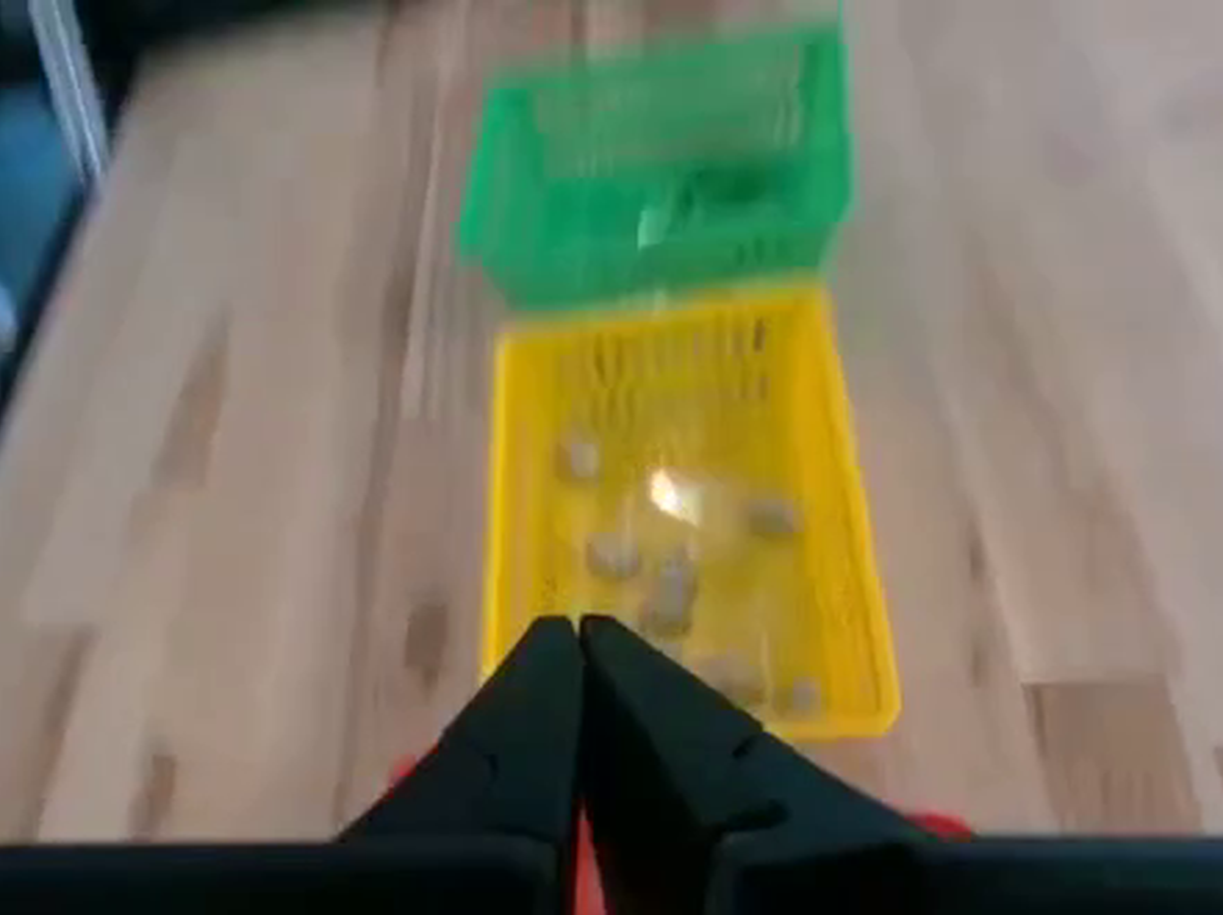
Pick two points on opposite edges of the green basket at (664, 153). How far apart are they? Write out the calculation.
True size: about 15.2 cm
Edge pixels: (467, 199), (848, 141)
Apparent size = sqrt((848 - 467)^2 + (199 - 141)^2) = 385 px
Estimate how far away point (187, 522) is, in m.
0.403
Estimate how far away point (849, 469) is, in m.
0.258
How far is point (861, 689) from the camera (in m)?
0.242
